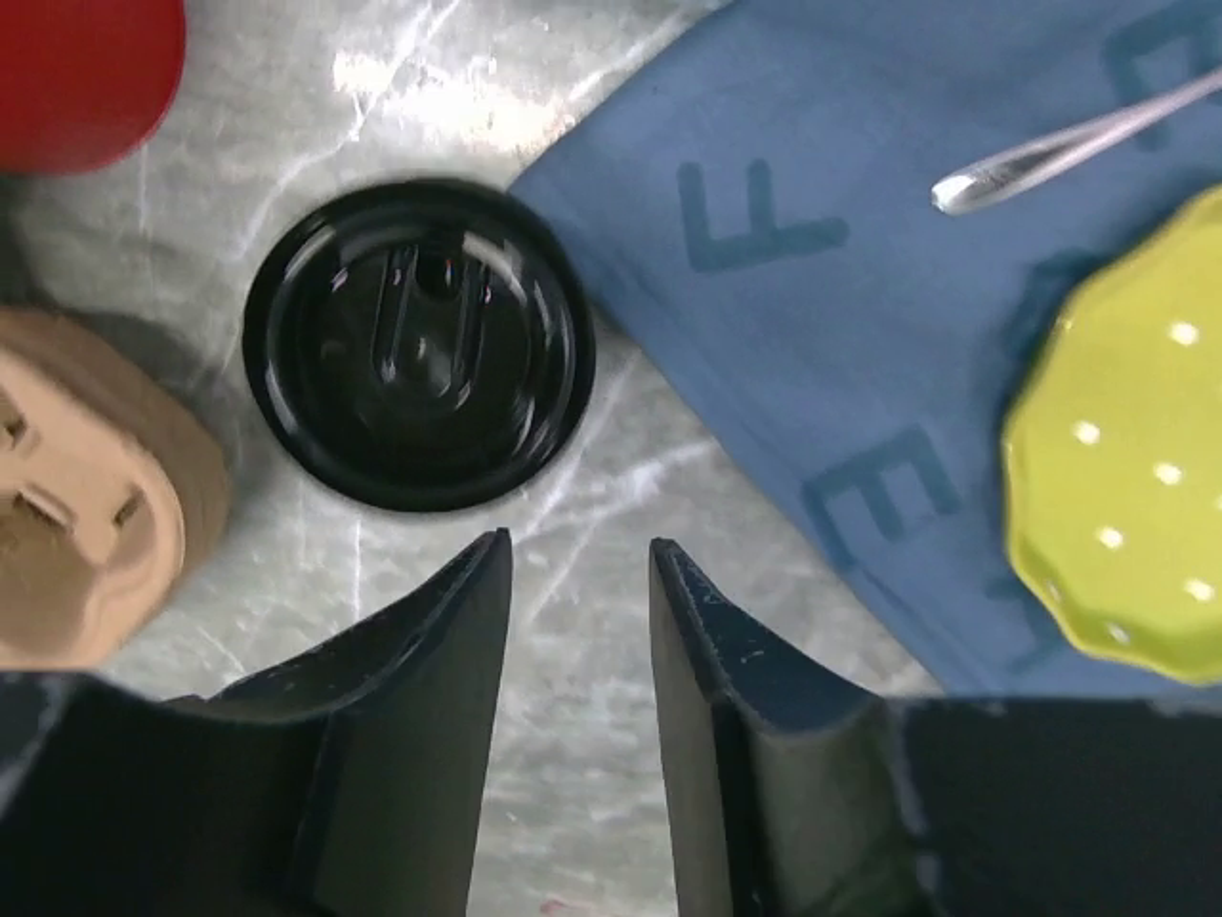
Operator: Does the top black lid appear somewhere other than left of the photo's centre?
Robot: no
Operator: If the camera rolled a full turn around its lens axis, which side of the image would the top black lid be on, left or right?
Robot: left
